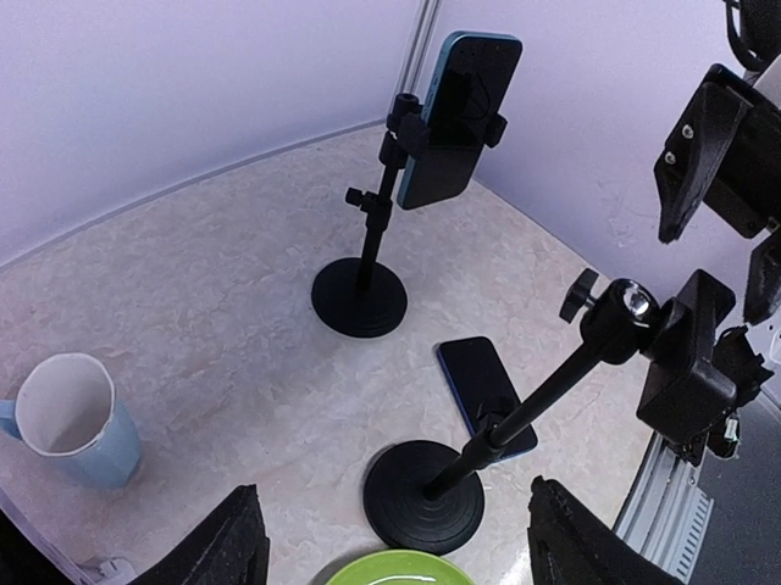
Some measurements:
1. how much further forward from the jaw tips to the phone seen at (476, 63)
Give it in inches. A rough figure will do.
9 in
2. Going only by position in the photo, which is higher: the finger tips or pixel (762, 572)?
the finger tips
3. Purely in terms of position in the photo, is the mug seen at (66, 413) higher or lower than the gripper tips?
higher
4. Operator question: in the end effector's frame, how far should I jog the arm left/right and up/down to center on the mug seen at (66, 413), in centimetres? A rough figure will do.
left by 27 cm, down by 12 cm
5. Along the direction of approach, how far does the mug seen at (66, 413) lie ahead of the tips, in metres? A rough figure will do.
0.14 m
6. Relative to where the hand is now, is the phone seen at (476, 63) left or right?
right
